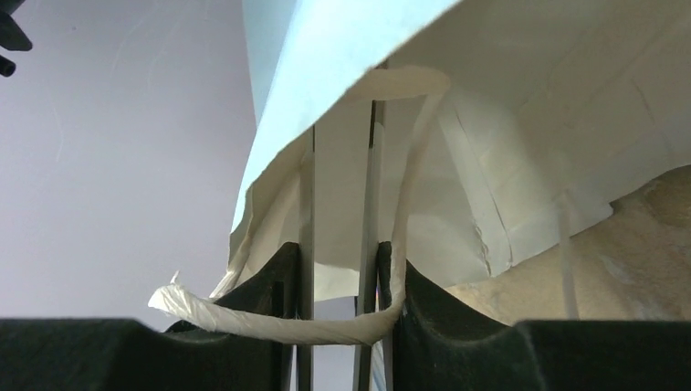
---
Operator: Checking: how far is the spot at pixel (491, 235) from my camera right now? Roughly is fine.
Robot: 186 millimeters
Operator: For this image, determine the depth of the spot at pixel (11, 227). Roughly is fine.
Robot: 369 millimeters
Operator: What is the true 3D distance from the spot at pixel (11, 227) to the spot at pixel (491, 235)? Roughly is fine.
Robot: 430 millimeters
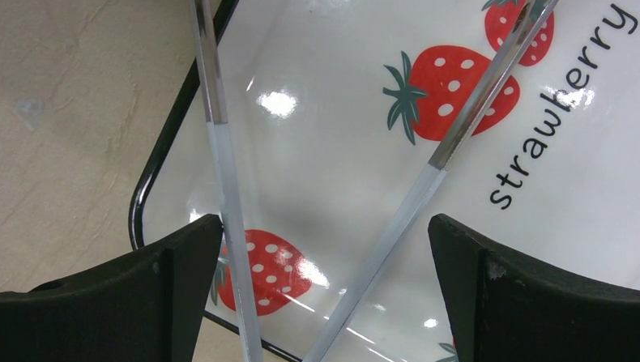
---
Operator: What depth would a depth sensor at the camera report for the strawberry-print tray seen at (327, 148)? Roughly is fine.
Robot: 177 millimeters
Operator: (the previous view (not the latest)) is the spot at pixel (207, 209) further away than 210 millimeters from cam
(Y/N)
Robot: Y
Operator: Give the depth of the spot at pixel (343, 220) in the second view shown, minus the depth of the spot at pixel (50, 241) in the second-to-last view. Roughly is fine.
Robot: -202 millimeters
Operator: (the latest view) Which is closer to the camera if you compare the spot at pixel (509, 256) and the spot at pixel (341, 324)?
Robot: the spot at pixel (509, 256)
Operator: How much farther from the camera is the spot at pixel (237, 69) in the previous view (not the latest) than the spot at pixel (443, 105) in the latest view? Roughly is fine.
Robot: 197 millimeters
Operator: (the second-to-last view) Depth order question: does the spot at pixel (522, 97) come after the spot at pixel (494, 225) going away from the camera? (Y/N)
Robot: N
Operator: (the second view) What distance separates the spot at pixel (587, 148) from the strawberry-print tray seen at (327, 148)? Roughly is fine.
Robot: 129 millimeters
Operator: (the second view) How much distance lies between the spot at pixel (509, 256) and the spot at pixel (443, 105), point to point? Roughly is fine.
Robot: 95 millimeters
